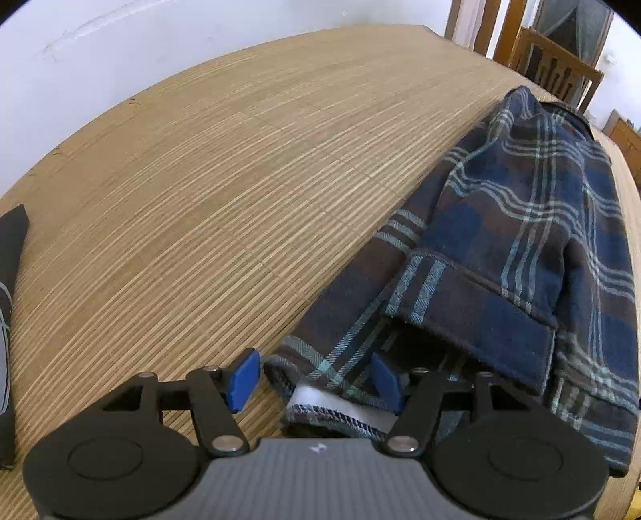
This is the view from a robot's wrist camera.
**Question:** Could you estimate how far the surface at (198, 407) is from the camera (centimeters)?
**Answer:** 7.4

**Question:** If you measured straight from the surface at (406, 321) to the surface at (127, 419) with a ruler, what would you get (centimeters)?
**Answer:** 13.6

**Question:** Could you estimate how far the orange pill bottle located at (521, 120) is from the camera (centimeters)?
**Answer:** Not in frame

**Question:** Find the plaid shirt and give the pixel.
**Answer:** (521, 248)

